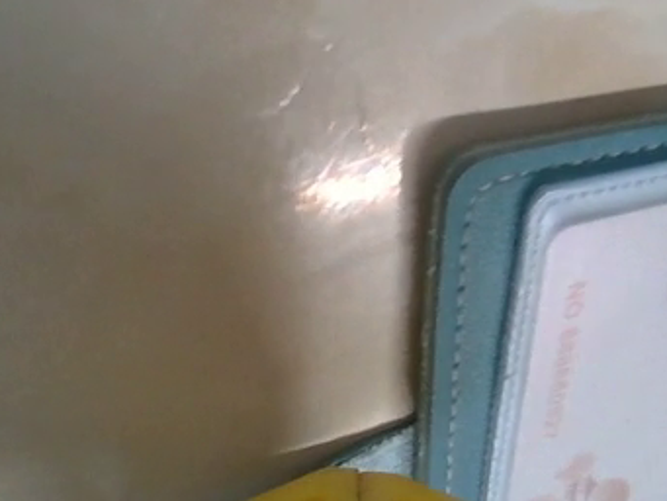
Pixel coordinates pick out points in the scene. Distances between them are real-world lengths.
est. distance the spot at pixel (343,186) to the spot at pixel (69,224): 2.9cm
depth reading for the spot at pixel (392,237): 9.1cm
the spot at pixel (77,398) camera range: 8.5cm
the spot at pixel (437,36) observed depth: 8.0cm
extra depth of the spot at pixel (478,402) over the spot at pixel (69,224): 3.0cm
depth at the spot at pixel (343,186): 8.5cm
the spot at pixel (163,92) z-depth: 7.2cm
